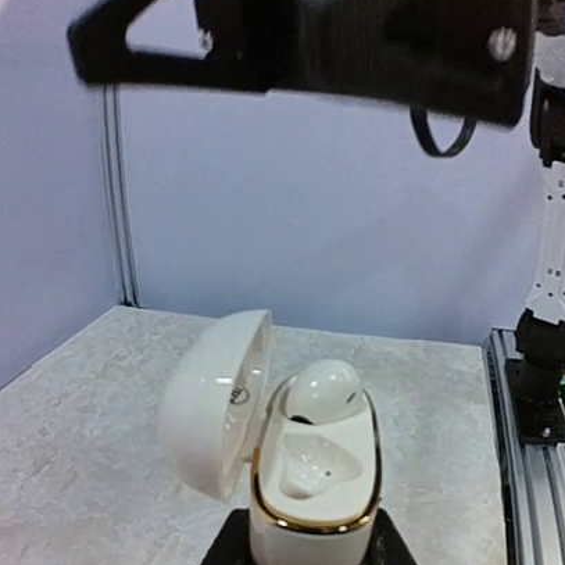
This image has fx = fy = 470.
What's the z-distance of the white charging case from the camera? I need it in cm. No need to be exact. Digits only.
7
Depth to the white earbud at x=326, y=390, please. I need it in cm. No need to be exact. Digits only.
8
